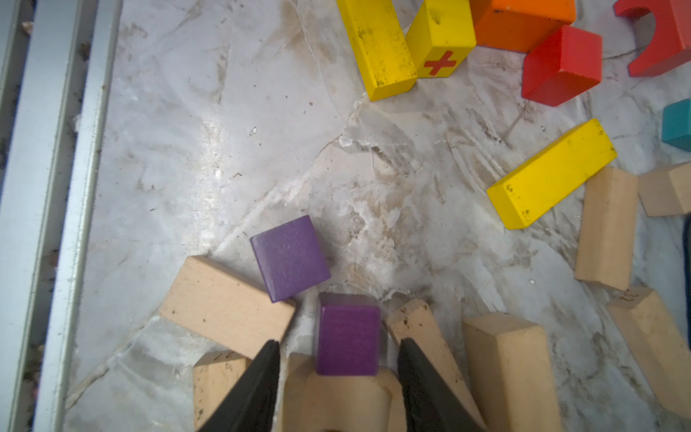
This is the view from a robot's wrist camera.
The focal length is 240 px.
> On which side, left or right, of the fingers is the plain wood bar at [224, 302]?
left
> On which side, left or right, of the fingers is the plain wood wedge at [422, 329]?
right
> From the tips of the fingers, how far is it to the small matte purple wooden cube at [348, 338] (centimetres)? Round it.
about 2 cm
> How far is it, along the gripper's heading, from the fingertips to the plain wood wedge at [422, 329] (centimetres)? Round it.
about 3 cm
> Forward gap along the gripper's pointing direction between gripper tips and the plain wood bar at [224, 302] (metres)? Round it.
about 0.03 m
